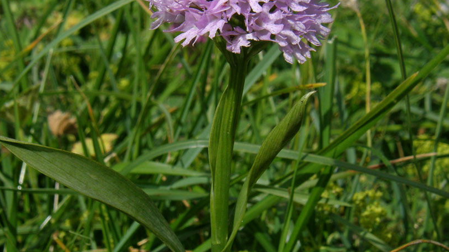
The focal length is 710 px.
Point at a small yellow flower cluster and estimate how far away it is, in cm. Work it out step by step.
Pixel: (372, 213)
Endpoints: (360, 190), (385, 240)
Apparent span = √((385 − 360)² + (240 − 190)²) = 56 px
Actual span ≈ 1.5 cm
Distance = focal length × actual span ÷ apparent span = 710 × 1.5 ÷ 56 = 19.0 cm
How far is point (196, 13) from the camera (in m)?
0.130
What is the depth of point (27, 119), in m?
0.217
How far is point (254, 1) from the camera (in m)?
0.126
